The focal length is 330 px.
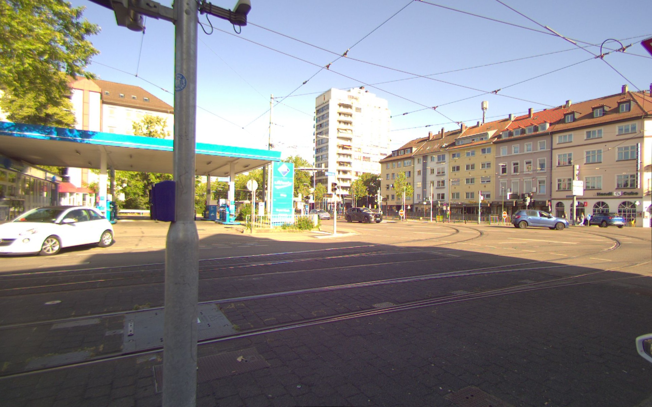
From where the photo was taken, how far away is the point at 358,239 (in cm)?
1450

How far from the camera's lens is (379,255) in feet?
30.6

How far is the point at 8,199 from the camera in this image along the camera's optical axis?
19825 mm

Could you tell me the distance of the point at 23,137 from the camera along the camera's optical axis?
18.2 metres

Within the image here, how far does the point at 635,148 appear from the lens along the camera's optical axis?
45480mm

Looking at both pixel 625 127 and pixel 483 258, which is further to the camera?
pixel 625 127

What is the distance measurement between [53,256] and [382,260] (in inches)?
348

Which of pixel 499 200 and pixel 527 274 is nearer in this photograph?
pixel 527 274

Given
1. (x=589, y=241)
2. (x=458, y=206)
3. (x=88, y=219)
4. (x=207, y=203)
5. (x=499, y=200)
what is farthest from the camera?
(x=458, y=206)

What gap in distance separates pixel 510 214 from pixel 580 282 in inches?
921

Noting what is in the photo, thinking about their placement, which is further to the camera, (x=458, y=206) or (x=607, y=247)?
(x=458, y=206)

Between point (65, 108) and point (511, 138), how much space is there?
75935mm

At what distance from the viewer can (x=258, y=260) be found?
840cm

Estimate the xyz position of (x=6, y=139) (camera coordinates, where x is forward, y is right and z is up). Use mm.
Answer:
(19074, -18359, 3621)

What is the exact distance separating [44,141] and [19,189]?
907 centimetres

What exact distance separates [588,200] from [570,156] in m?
7.15

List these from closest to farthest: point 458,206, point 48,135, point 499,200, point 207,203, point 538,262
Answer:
point 538,262
point 48,135
point 207,203
point 499,200
point 458,206

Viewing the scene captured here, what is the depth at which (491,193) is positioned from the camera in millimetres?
63801

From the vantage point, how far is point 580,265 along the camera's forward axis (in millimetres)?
8287

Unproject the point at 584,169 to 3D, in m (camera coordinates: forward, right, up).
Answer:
(50.64, 38.82, 5.25)

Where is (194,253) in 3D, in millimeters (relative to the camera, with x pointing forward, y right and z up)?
(9535, -3811, -1300)

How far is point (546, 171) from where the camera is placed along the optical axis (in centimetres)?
5537

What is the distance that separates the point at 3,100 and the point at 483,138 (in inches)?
2920
